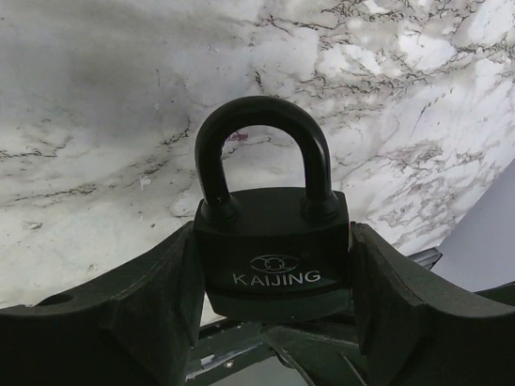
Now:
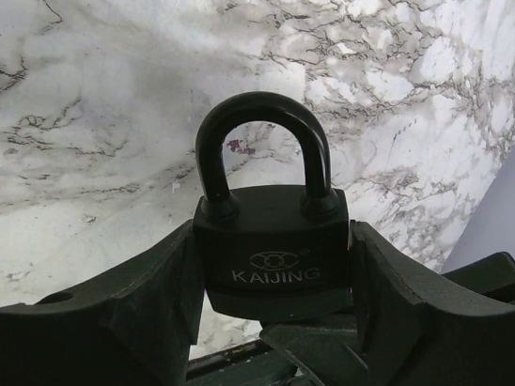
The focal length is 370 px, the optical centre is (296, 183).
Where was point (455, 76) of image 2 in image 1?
[509, 36]
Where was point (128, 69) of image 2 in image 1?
[58, 48]
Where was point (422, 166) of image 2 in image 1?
[449, 138]
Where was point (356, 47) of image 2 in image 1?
[390, 4]
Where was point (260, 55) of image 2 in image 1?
[256, 20]
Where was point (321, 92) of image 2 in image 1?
[338, 63]
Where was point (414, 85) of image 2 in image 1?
[457, 50]
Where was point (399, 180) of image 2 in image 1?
[421, 154]
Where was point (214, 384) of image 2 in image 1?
[203, 348]
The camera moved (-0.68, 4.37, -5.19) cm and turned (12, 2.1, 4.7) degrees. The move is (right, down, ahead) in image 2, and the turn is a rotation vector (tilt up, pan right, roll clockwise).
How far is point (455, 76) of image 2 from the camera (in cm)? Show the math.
In image 1: (509, 36)
Lens distortion: small
With the camera's turn undone = (509, 36) rotated by (-12, -2.1, -4.7) degrees = (470, 107)
Disparity in y = 107 − 76 = 31 px
Pixels from centre = 107 − 183 = -76 px
Depth = (focal length × move down − pixels from centre × move ahead) / disparity = (370 × 4.37 − (-76) × (-5.19)) / 31 = (1616.9 − 394.44) / 31 = 1222.46 / 31 = 39.4 cm
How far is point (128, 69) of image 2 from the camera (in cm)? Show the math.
In image 1: (58, 48)
Lens distortion: small
With the camera's turn undone = (58, 48) rotated by (-12, -2.1, -4.7) degrees = (43, 148)
Disparity in x = 43 − 128 = -85 px
Pixels from centre = 43 − 296 = -253 px
Depth = (focal length × move right − pixels from centre × move ahead) / disparity = (370 × (-0.68) − (-253) × (-5.19)) / (-85) = (-251.6 − 1313.07) / (-85) = -1564.67 / (-85) = 18.4 cm
